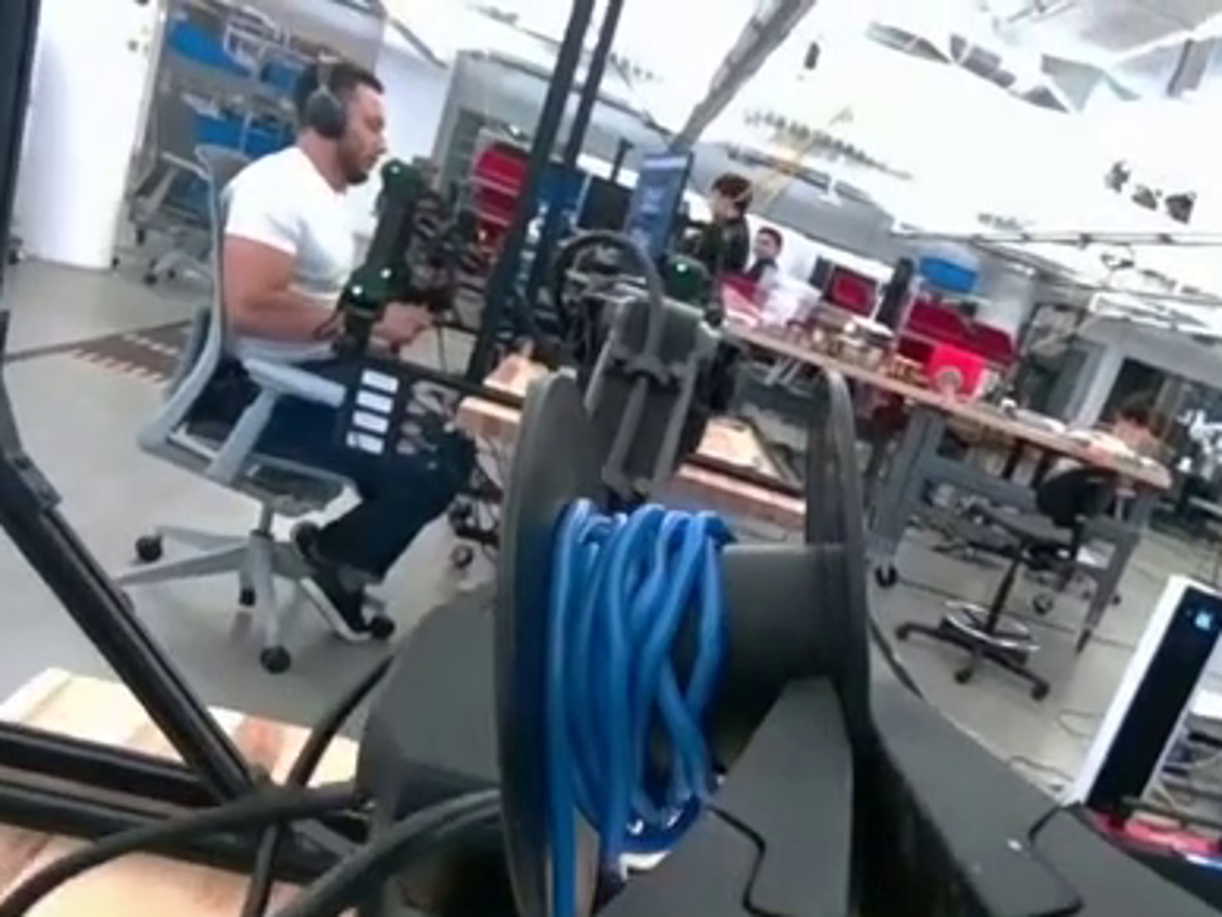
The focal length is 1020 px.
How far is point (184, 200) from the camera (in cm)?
490.4
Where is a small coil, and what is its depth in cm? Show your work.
Location: (625, 682)
Edge pixels: (543, 710), (706, 720)
Size in pixels = √((706 − 543)² + (720 − 710)²) = 163 px
Real size ≈ 1.9 cm
Depth = focal length × real size ÷ size in pixels = 1020 × 1.9 ÷ 163 = 11.9 cm
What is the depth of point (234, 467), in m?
2.233
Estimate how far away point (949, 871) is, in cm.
6.9
